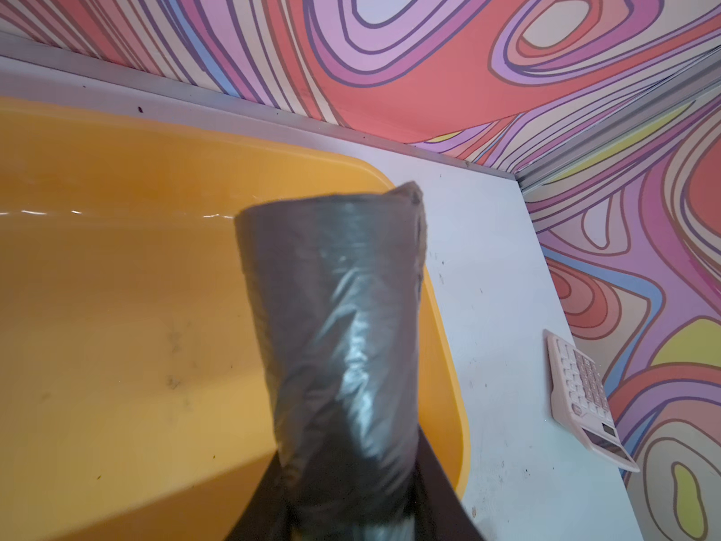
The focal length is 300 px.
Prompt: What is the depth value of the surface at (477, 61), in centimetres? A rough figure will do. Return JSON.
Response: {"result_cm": 35}

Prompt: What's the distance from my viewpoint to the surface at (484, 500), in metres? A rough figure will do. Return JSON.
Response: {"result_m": 0.31}

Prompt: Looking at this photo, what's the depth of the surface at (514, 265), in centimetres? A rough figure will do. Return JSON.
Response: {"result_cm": 47}

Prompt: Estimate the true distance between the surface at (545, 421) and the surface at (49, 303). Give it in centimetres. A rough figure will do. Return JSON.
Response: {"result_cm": 50}

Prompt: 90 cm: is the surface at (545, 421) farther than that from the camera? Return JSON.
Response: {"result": false}

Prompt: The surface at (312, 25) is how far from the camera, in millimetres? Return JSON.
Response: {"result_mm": 267}

